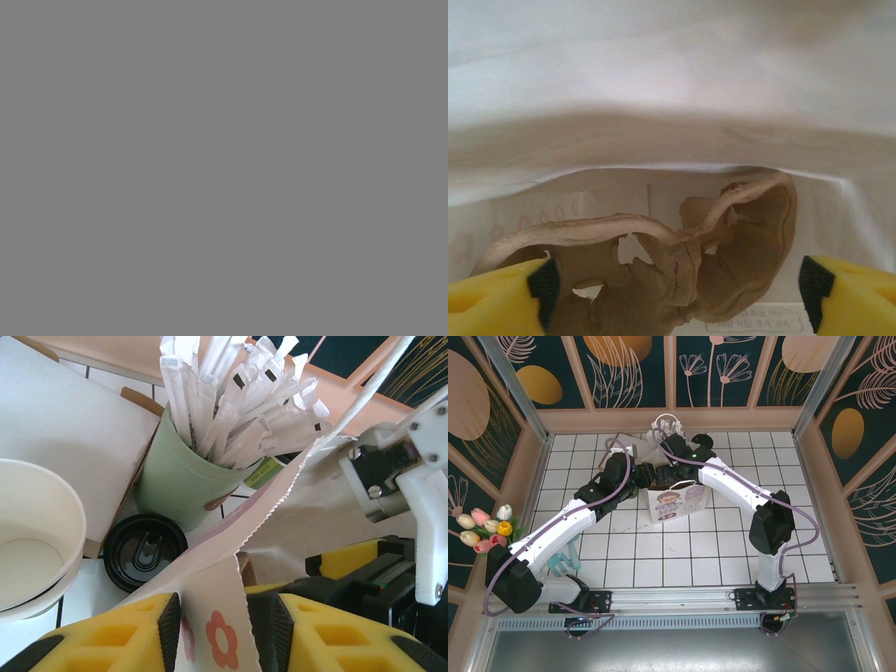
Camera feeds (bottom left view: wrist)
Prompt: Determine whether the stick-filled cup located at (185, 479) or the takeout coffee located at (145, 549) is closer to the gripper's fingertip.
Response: the stick-filled cup

